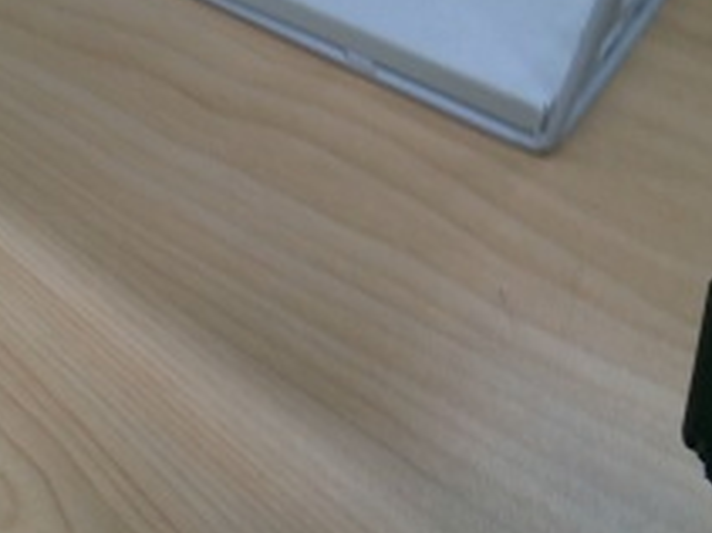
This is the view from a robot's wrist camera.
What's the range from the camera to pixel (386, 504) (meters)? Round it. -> 0.15 m
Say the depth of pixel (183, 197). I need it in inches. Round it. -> 7 in
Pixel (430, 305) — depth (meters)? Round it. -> 0.17 m
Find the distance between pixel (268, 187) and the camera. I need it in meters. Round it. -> 0.19 m
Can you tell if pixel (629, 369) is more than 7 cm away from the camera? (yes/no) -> yes
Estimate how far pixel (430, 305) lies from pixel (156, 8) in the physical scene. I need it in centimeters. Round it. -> 13 cm
